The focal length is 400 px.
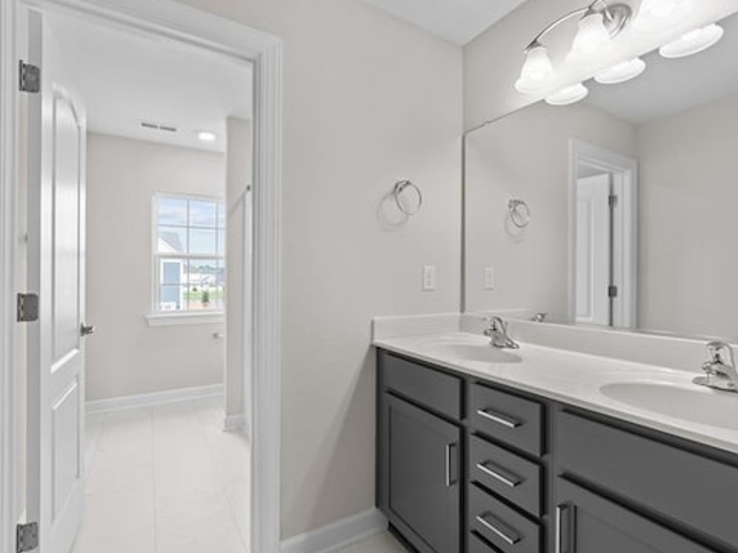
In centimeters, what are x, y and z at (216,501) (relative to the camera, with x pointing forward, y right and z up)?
(217, -80, -118)

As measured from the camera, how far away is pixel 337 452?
5.92 feet

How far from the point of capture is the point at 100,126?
3430 millimetres

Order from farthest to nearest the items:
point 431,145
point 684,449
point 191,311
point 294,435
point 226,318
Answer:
point 191,311 > point 226,318 > point 431,145 > point 294,435 > point 684,449

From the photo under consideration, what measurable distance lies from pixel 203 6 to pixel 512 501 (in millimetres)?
1963

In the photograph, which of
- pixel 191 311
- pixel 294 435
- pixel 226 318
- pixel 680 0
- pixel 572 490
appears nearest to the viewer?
pixel 572 490

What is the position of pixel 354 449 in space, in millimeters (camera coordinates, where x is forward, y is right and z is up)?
(1849, -62, -783)

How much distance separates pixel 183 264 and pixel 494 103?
3.36m

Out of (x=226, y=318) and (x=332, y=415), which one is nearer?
(x=332, y=415)

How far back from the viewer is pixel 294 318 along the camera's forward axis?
5.54 feet

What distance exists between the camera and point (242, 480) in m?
2.40

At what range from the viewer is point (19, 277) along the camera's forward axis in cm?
135

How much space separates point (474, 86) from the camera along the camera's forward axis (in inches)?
82.4

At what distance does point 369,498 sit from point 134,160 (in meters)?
3.53

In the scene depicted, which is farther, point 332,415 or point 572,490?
point 332,415

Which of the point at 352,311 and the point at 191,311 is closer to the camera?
the point at 352,311

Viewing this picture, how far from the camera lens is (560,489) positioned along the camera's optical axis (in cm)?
102

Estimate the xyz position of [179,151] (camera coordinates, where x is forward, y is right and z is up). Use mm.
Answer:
(3977, -1832, 1216)

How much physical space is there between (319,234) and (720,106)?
56.9 inches

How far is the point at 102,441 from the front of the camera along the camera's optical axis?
294 centimetres

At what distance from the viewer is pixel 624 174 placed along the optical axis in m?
1.46

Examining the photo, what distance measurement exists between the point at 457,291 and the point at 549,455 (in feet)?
3.81

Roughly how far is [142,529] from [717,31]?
9.69 feet
